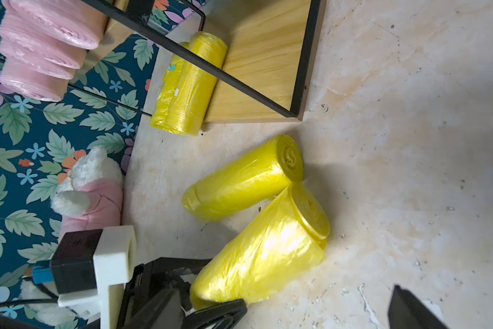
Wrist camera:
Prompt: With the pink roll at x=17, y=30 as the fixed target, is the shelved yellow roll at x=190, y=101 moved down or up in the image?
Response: up

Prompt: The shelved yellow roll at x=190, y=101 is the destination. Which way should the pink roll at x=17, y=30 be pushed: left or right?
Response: right

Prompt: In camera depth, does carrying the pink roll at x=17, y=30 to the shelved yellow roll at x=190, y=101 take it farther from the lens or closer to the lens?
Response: farther

